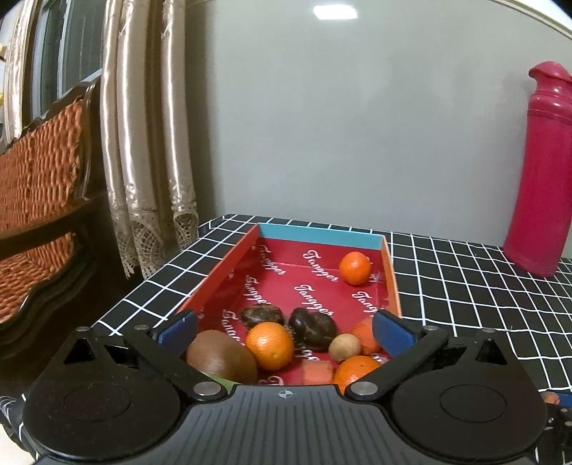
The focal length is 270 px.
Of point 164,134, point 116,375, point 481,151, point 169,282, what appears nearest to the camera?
point 116,375

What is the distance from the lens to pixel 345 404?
0.179 ft

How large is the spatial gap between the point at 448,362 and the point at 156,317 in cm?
27.9

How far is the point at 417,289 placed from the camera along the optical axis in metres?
0.311

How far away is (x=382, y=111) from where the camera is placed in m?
0.419

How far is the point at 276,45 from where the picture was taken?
42.2 cm

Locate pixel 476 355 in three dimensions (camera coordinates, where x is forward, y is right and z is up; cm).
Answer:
(6.7, 6.4, -3.7)

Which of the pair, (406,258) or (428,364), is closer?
(428,364)

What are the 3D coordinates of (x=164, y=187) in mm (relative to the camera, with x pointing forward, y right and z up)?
(540, -270, 132)

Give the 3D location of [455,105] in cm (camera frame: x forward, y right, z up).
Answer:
(36.3, 31.2, 25.8)

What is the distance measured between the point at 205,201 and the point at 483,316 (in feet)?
1.986

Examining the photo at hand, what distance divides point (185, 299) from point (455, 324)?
315mm

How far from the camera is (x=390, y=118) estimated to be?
420mm

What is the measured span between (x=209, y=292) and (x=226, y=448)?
0.205 meters

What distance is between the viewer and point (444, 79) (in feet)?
1.144

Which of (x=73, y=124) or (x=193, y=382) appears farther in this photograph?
(x=73, y=124)

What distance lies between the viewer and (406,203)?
0.472 m

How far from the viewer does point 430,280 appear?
1.064ft

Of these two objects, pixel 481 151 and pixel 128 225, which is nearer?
pixel 481 151

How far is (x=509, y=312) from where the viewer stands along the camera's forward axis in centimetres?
24.6

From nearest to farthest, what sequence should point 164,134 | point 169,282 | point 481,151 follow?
point 169,282 < point 481,151 < point 164,134

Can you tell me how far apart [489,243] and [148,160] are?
72.6 centimetres

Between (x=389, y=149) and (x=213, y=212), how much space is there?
16.75 inches
